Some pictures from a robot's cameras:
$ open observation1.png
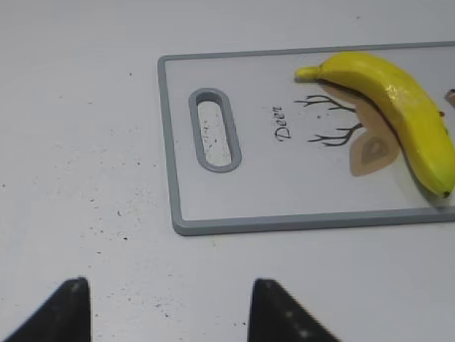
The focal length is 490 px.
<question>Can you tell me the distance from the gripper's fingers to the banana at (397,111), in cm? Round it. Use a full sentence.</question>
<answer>Measured from the fingertips, the banana at (397,111) is 38 centimetres away.</answer>
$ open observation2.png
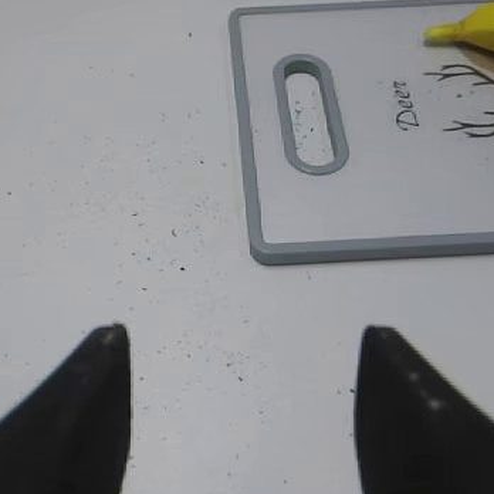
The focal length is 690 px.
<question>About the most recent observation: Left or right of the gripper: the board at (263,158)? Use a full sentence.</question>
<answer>Horizontally, the board at (263,158) is offset from the gripper to the right.</answer>
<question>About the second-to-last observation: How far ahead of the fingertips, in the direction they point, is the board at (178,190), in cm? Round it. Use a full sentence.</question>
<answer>For the fingertips to be even with the board at (178,190), the arm must advance 28 centimetres.</answer>
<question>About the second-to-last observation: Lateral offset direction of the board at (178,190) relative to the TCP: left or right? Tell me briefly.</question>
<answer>The board at (178,190) lies to the gripper's right.</answer>
